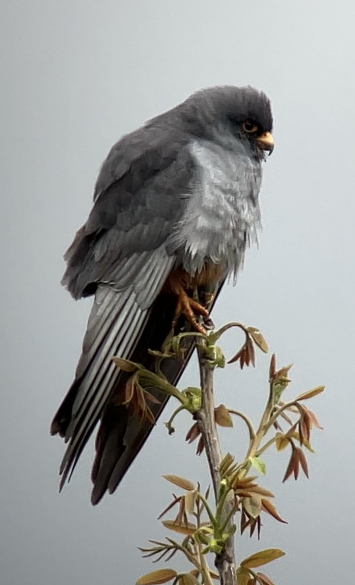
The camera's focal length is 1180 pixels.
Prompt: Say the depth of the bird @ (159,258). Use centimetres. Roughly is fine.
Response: 74 cm

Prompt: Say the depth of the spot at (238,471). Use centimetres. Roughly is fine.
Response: 62 cm

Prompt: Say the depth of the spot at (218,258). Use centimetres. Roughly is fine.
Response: 75 cm

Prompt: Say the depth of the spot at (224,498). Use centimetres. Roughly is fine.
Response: 61 cm

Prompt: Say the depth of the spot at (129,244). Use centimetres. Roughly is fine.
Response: 76 cm

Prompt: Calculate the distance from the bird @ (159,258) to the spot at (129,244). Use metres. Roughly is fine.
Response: 0.03 m

